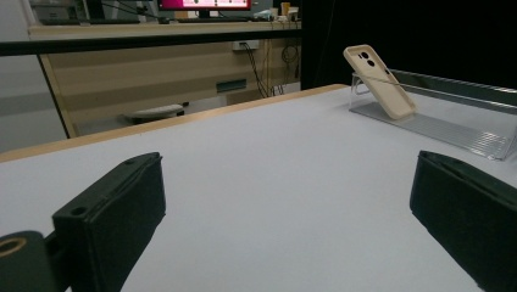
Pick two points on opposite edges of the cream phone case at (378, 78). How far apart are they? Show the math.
Actual span ≈ 17.1 cm
Edges: (354, 47), (406, 115)
Span in the image = √((406 − 354)² + (115 − 47)²) = 86 px
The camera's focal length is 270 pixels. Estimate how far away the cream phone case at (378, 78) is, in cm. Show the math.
Depth = focal length × actual span ÷ span in the image = 270 × 17.1 ÷ 86 = 53.7 cm
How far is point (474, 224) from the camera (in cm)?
7.0
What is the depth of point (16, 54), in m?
0.82
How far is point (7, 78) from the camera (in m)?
1.06
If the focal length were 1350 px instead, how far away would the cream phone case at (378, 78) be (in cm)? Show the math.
Depth = focal length × actual span ÷ span in the image = 1350 × 17.1 ÷ 86 = 268.4 cm
